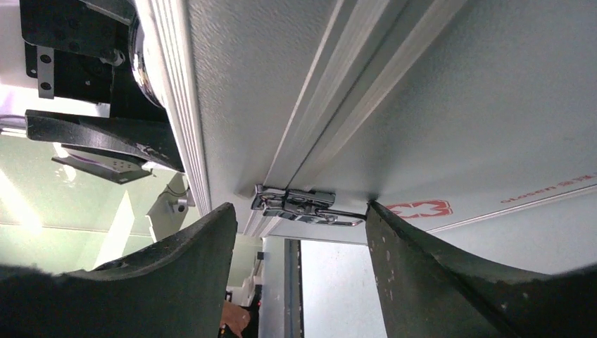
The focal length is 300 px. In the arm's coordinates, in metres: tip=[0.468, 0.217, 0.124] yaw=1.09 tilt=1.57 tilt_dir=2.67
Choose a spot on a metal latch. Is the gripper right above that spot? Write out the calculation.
Metal latch: pixel (293, 204)
Where the gripper would land: (299, 205)
Gap right in the image ≈ 0.008 m
Gap up in the image ≈ -0.005 m
Image right, in the arm's axes = (cos(yaw), sin(yaw)) = (cos(1.09), sin(1.09)) = (0.462, 0.887)
Image up, in the arm's axes = (-sin(yaw), cos(yaw)) = (-0.887, 0.462)
Move = gap right × image right + gap up × image up = 0.008 × (0.462, 0.887) + (-0.005) × (-0.887, 0.462) = (0.008, 0.005) m
Target = tip + move = (0.468, 0.217) + (0.008, 0.005) = (0.476, 0.222) m
Length of the move = √(0.008² + 0.005²) = 0.009 m
Lined up (within 0.02 m)? 0.009 < 0.02, so yes
